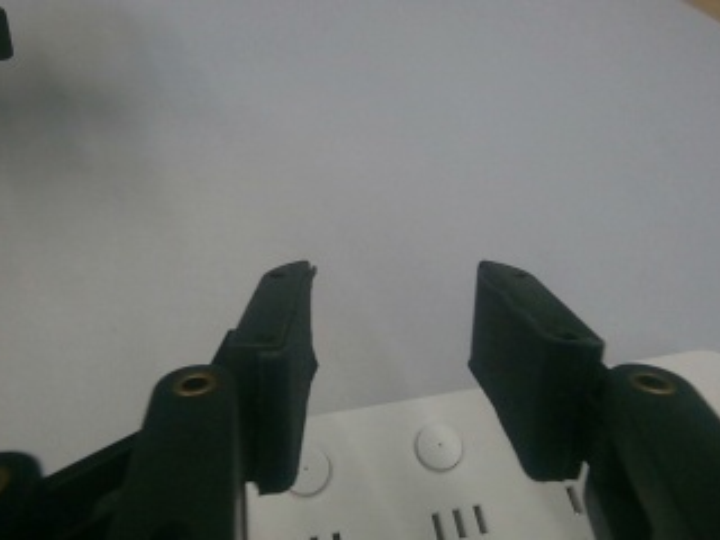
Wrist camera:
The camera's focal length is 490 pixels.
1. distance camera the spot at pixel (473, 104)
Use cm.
30 cm
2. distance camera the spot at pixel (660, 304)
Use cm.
23 cm
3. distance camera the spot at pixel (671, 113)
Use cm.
31 cm
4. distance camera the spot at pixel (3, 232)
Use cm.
23 cm
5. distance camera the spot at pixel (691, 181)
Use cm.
27 cm
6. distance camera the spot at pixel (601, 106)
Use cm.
31 cm
